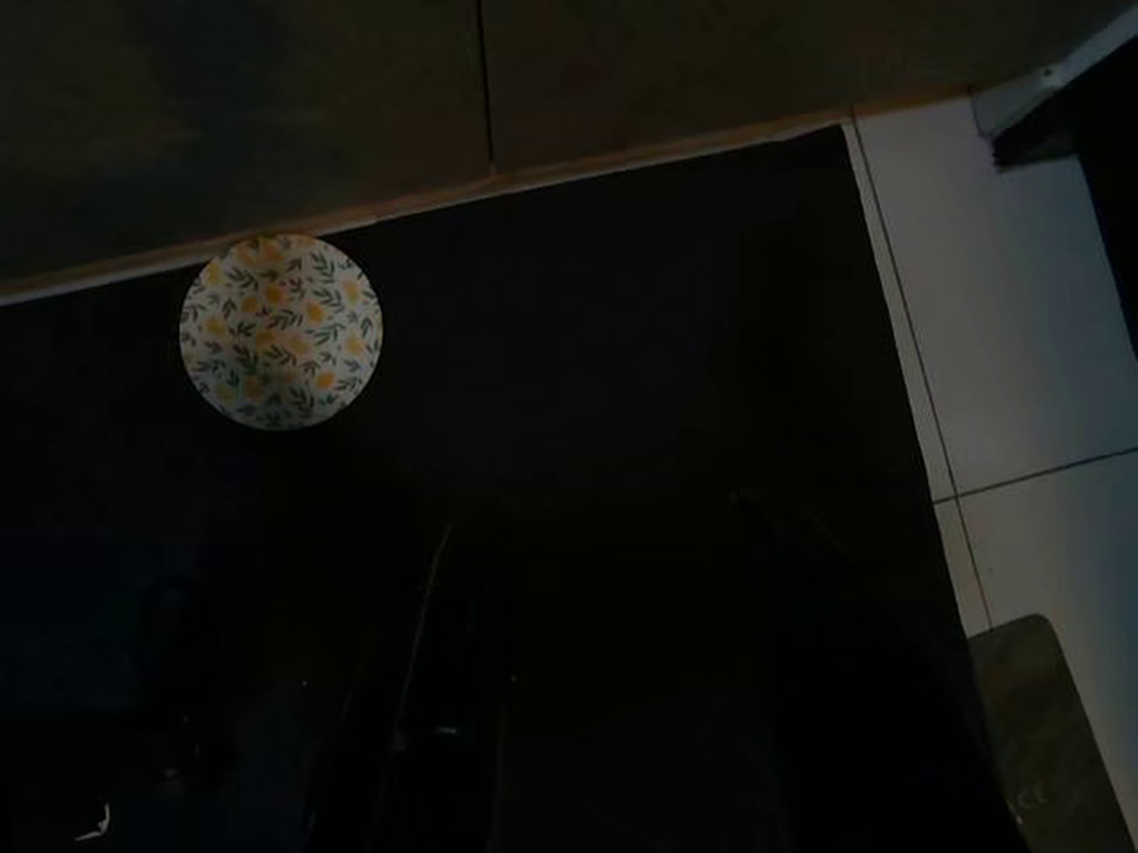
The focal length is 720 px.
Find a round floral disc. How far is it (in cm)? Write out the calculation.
Location: (281, 329)
Edges: (180, 332), (383, 332)
Size in pixels = 383 - 180 = 203 px
True size ≈ 19.2 cm
Depth = focal length * true size / size in pixels = 720 * 19.2 / 203 = 68.1 cm
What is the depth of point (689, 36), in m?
0.50
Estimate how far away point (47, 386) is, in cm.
68.1
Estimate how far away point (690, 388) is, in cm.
71.2
